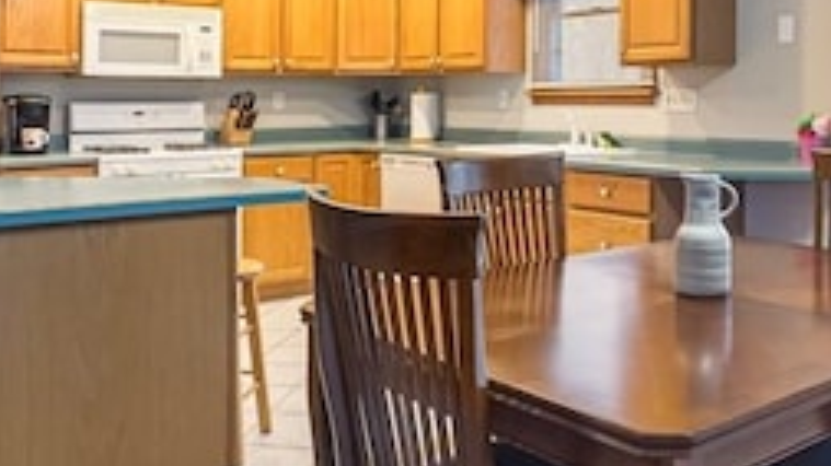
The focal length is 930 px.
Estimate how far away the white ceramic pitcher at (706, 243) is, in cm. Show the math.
Edge pixels: (710, 173), (700, 299)
True span ≈ 27.1 cm
Span in the image = sqrt((710 - 700)^2 + (299 - 173)^2) = 126 px
Distance = focal length * true span / span in the image = 930 * 27.1 / 126 = 200.0 cm
